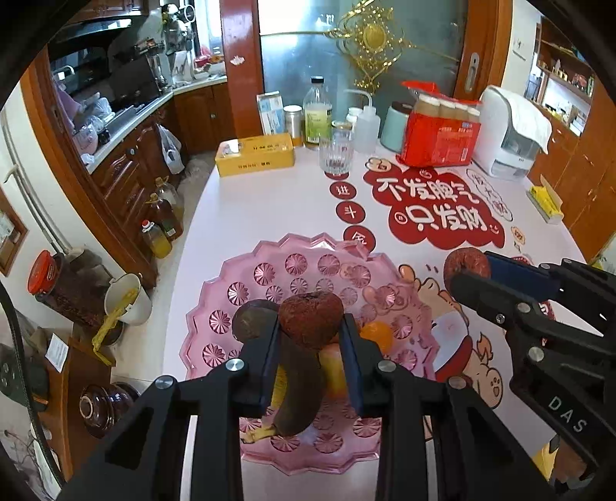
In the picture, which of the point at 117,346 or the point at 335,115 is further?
the point at 117,346

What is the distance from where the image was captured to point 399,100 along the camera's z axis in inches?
21.46

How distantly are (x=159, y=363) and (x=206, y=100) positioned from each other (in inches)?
75.06

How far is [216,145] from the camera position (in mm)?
1853

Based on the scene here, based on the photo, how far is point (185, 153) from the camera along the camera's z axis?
5.677ft

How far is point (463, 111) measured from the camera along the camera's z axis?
17.00 inches

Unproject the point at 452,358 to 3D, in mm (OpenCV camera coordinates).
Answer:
(204, 136, 266)

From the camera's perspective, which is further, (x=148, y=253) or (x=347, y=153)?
(x=148, y=253)

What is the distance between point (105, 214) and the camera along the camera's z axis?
0.756 meters

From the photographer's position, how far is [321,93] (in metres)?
0.463

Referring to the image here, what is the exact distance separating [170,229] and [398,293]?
4.618 feet

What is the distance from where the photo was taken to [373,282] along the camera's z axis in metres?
0.288

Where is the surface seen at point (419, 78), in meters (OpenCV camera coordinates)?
(0.337, -0.546, 0.486)

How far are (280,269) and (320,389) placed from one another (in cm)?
16.2

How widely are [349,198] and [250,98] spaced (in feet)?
1.281

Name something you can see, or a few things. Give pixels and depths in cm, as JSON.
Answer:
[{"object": "pink tray", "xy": [269, 269], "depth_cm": 30.2}, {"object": "lychee", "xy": [311, 321], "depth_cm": 10.6}]

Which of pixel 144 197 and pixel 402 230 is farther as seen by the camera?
pixel 144 197

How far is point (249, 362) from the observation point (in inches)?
3.29
